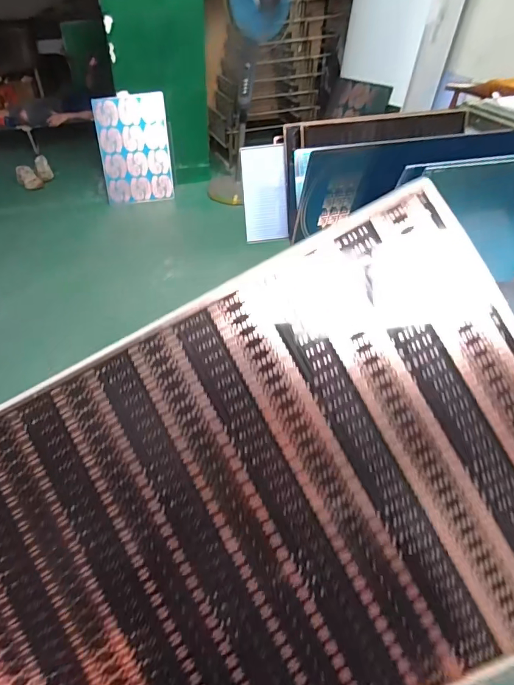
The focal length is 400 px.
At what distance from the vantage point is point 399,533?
315mm

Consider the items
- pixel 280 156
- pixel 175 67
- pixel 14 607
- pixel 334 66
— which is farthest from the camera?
pixel 334 66

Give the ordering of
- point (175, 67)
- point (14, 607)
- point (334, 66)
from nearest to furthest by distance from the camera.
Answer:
point (14, 607), point (175, 67), point (334, 66)

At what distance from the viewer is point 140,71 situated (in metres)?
1.938

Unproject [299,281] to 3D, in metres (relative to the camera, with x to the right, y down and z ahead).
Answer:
(0.032, -0.049, 0.313)

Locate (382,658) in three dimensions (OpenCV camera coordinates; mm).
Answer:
(87, 227, 316)

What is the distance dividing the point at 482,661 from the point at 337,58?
110.43 inches

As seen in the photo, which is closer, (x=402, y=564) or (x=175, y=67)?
(x=402, y=564)

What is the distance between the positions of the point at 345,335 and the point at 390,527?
14.4 centimetres

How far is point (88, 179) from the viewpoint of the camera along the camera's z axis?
234.6 cm

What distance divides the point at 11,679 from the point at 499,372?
0.440m

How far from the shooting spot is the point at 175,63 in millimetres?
1954

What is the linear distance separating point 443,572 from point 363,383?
14.2 cm

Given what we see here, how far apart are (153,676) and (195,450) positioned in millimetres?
174

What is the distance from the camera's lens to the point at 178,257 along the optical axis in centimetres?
187.9

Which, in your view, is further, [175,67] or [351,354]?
[175,67]

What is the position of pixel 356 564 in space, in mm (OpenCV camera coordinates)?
(70, 162, 315)

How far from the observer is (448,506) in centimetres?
31.7

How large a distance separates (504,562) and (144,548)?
26.1 centimetres

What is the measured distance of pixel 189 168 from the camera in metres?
2.313

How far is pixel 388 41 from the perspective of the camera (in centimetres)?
208.2

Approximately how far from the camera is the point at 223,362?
12.23 inches

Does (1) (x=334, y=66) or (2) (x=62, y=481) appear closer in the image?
(2) (x=62, y=481)
